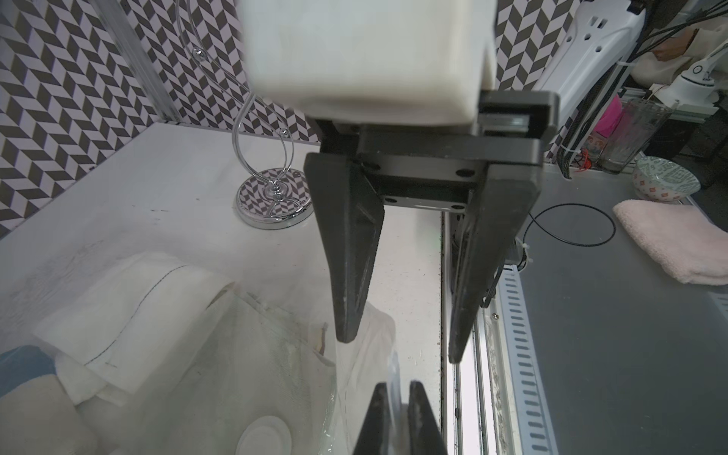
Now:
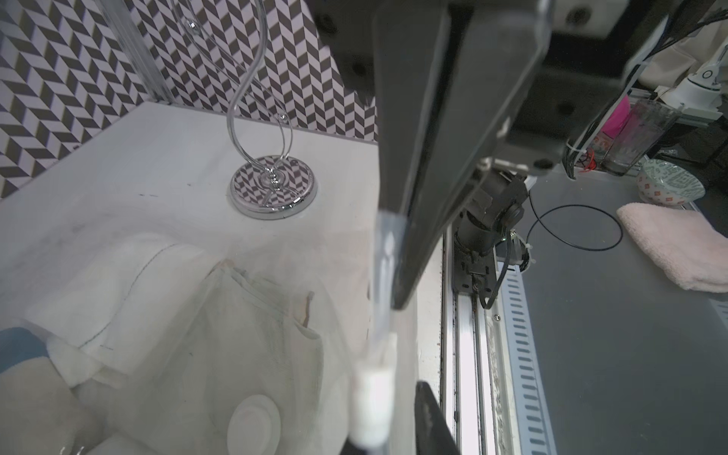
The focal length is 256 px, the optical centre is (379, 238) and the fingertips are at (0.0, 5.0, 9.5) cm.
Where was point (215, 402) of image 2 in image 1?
[224, 422]
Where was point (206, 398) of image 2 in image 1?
[215, 418]
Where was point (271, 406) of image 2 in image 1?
[282, 426]
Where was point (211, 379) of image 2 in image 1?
[221, 399]
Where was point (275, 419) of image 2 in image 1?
[286, 438]
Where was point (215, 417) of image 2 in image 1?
[224, 436]
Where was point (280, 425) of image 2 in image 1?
[290, 444]
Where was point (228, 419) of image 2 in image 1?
[238, 439]
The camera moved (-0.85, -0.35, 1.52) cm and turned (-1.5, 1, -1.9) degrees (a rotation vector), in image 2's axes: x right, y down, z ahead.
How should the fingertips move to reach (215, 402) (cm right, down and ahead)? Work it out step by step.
Match in image 1: (224, 422)
Lens distortion: small
Without the rotation = (224, 422) rotated by (1.5, -1, 1.9) degrees = (215, 409)
Shift in y = 409 − 402 = 7 px, too small to triangulate
Estimated depth ≈ 26.5 cm
Right of the camera ≈ -17.2 cm
Down from the camera ≈ 16.0 cm
From the fingertips = (right, down, depth) − fingertips = (-17.2, 16.0, 26.5) − (0.0, 5.0, 9.5) = (-17.2, 11.0, 17.0) cm
Between the fingers? no
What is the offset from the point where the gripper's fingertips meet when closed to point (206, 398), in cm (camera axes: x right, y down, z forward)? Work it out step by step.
Match in image 1: (215, 418)
Lens distortion: small
Without the rotation = (215, 418) rotated by (1.5, -1, 1.9) degrees = (206, 405)
Shift in y = 405 − 398 = 7 px, too small to triangulate
Estimated depth ≈ 26.5 cm
Right of the camera ≈ -18.2 cm
Down from the camera ≈ 15.6 cm
From the fingertips = (right, down, depth) − fingertips = (-18.2, 15.6, 26.5) − (0.0, 5.0, 9.5) = (-18.2, 10.6, 17.0) cm
Between the fingers? no
